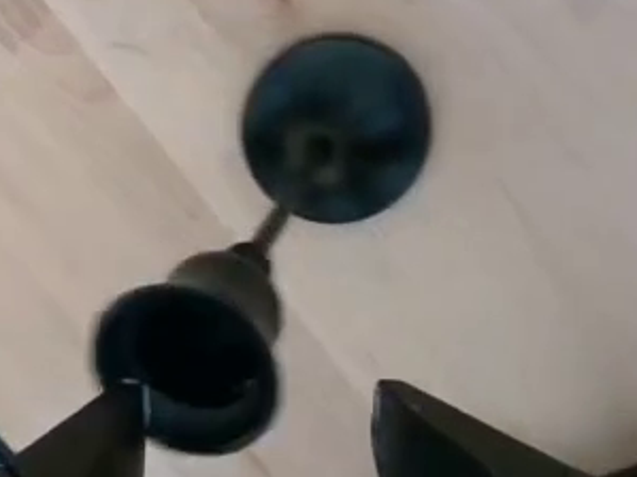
In this image, the depth of point (171, 162) is roughly 27.7 centimeters.
The distance between the camera and point (254, 194) comes out to 27.6 centimeters.
In the comparison between point (597, 284) and point (11, 443), the closer to the camera is point (597, 284).
The 3D distance between point (535, 437) and point (11, 443) comes to 26.3 centimeters.
Point (535, 437) has a depth from the camera of 29.1 centimeters.
The distance between the camera and point (69, 26) comes out to 26.5 centimeters.
Relative to the camera, point (248, 380) sits at a depth of 11.6 centimeters.
